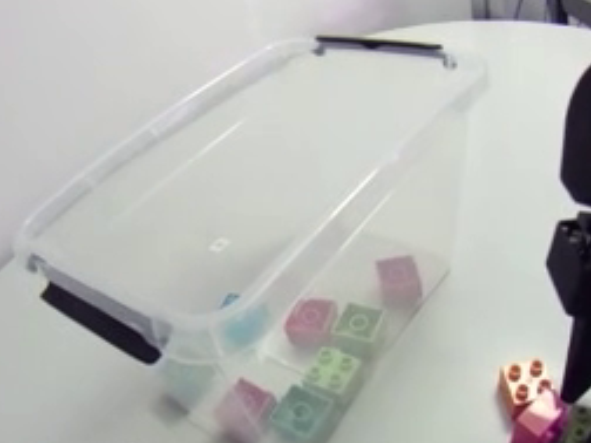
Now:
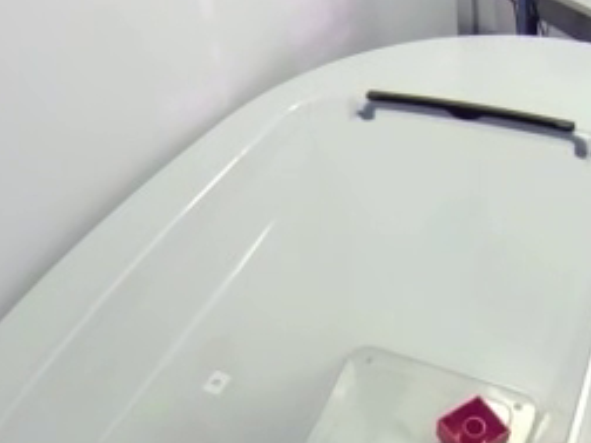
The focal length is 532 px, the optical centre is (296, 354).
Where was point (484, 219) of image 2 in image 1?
[393, 117]
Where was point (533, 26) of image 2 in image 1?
[563, 20]
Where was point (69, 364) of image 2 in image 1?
[114, 166]
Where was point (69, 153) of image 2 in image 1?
[131, 95]
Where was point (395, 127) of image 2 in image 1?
[335, 60]
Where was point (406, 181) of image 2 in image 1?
[343, 95]
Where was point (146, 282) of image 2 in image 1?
[165, 133]
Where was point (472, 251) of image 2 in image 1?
[389, 142]
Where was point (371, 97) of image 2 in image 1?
[319, 39]
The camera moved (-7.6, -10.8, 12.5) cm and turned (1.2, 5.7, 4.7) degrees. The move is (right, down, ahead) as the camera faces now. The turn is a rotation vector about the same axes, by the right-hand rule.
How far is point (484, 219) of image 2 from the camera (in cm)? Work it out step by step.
In image 1: (393, 117)
Lens distortion: too large to triangulate
Depth by eye: about 25.9 cm
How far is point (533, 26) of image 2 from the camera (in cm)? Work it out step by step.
In image 1: (563, 20)
Lens distortion: too large to triangulate
Depth by eye: about 111.5 cm
